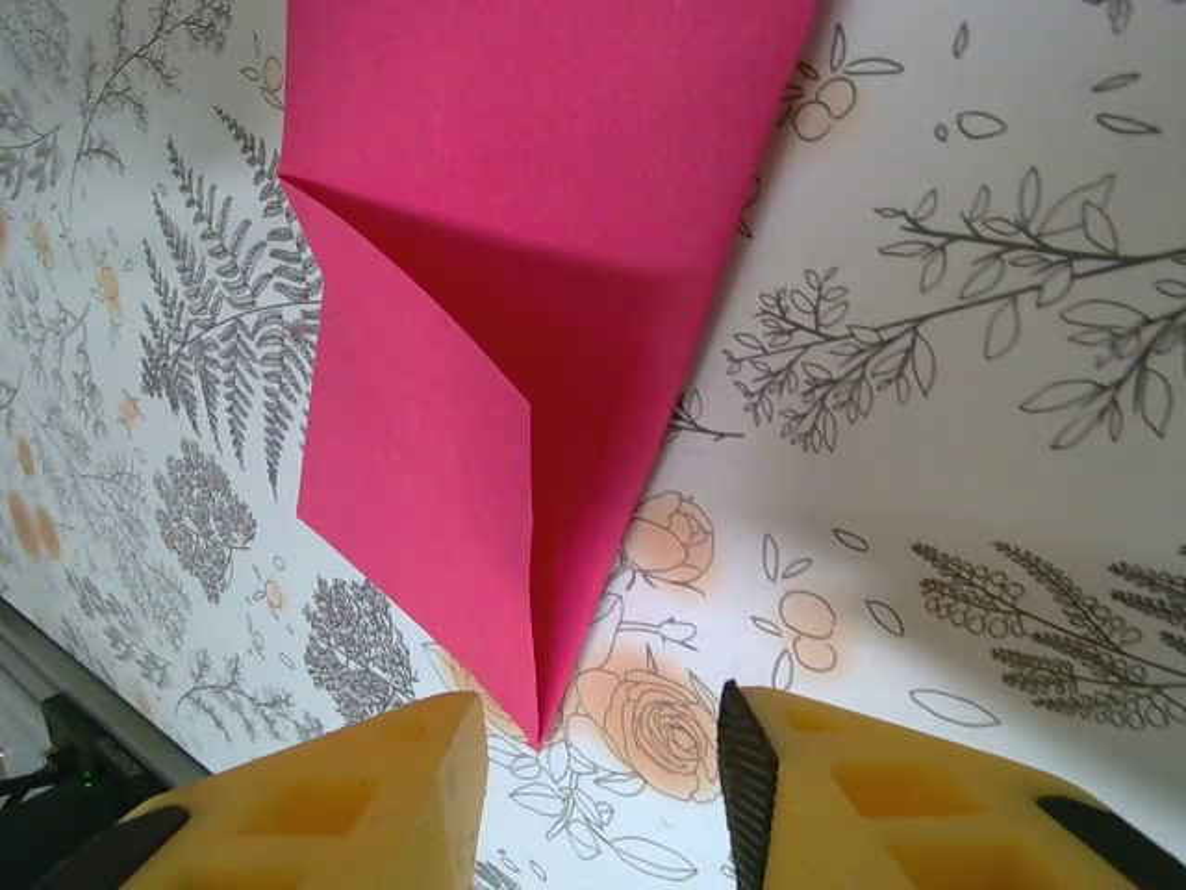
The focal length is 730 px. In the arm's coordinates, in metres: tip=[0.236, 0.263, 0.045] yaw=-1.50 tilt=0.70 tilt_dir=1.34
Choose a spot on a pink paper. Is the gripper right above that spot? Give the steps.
Pink paper: at (516, 175)
Spot straight below the gripper: (736, 618)
Gap right in the picture ≈ -0.036 m
Gap up in the picture ≈ 0.071 m
Picture right, in the arm's axes = (cos(yaw), sin(yaw)) = (cos(-1.50), sin(-1.50)) = (0.071, -0.997)
Picture up, in the arm's axes = (-sin(yaw), cos(yaw)) = (0.997, 0.071)
Move = gap right × picture right + gap up × picture up = -0.036 × (0.071, -0.997) + 0.071 × (0.997, 0.071) = (0.068, 0.041) m
Goal = tip + move = (0.236, 0.263) + (0.068, 0.041) = (0.304, 0.304) m
Length of the move = √(0.068² + 0.041²) = 0.079 m
Lined up (within 0.02 m)? 0.079 ≥ 0.02, so no
